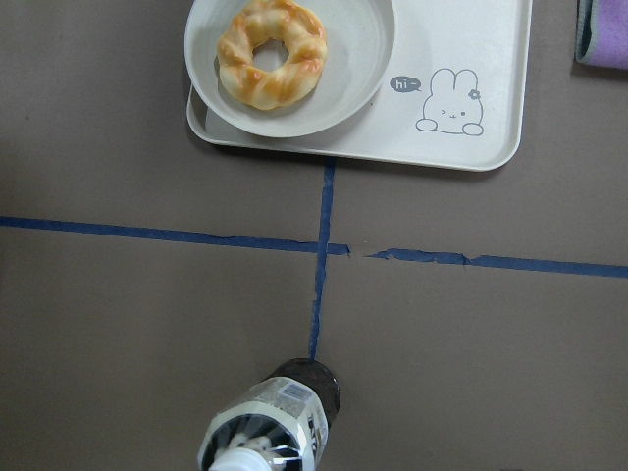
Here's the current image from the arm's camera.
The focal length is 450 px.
Operator: Does the camera see the surface at (x=44, y=37) from a shorter distance than the surface at (x=270, y=107)?
Robot: no
Operator: From where the camera sits, does the surface at (x=26, y=202) lie nearer than the surface at (x=576, y=273)?
Robot: no
Operator: From the camera, how far is the surface at (x=285, y=335)?
Robot: 16.2 inches
Operator: What depth would a depth sensor at the camera report for the surface at (x=612, y=220)?
Robot: 15.4 inches
Operator: What's the depth of the surface at (x=388, y=126) in this frame?
Robot: 16.7 inches
Operator: Could you tell me how far apart the surface at (x=44, y=37) and the surface at (x=612, y=220) really are?
Robot: 23.2 inches
